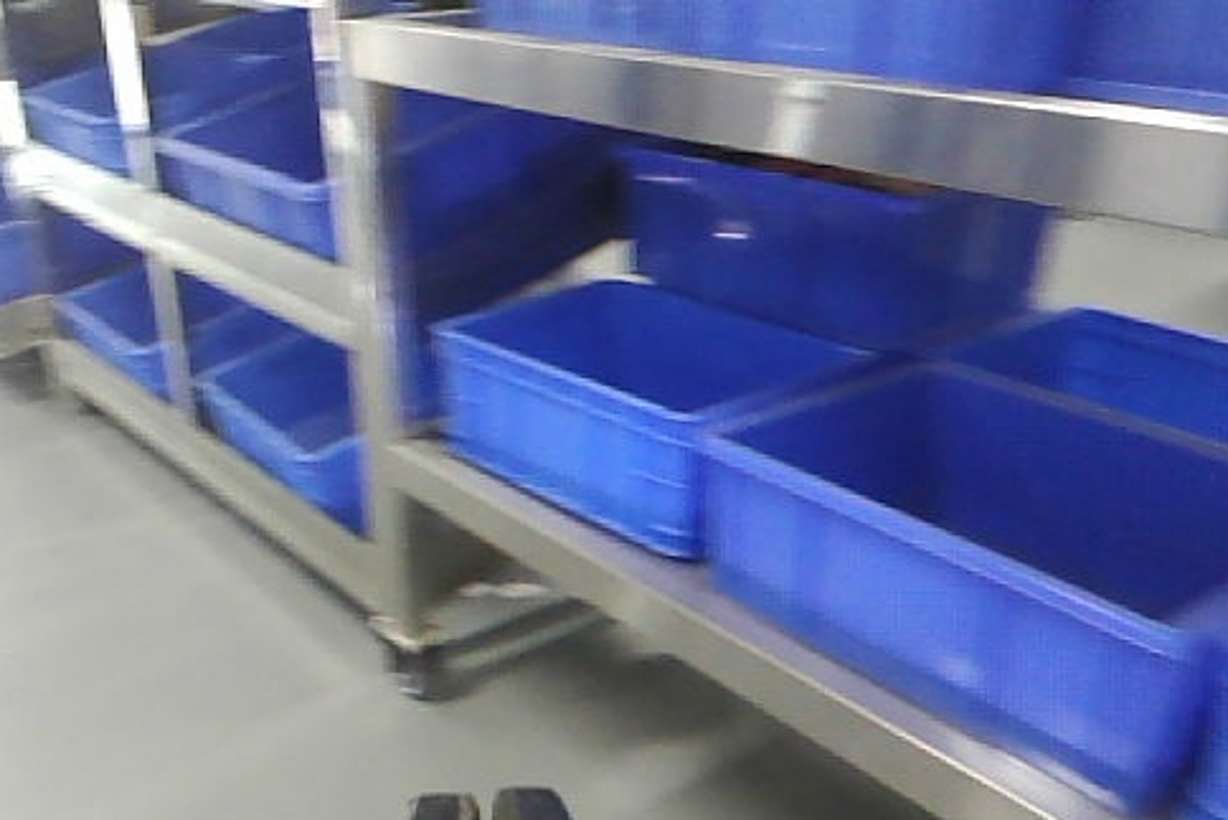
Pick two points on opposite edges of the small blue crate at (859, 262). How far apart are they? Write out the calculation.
True size ≈ 48.8 cm
Opposite edges: (629, 229), (1028, 287)
Size in the image = √((1028 − 629)² + (287 − 229)²) = 403 px
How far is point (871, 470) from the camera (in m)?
1.336
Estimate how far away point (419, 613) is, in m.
1.726
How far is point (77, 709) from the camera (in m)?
1.765
